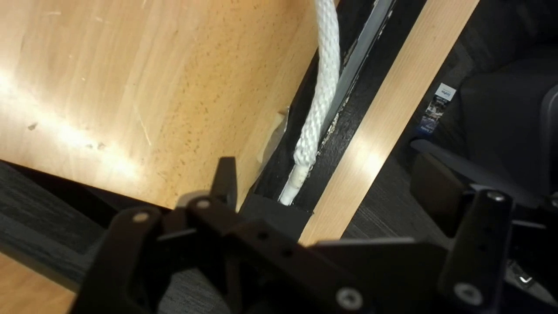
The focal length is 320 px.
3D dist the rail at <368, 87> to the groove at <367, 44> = 38 mm
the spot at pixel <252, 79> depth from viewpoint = 323 mm
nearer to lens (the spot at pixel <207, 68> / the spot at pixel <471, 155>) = The spot at pixel <207, 68>
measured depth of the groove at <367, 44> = 277 mm
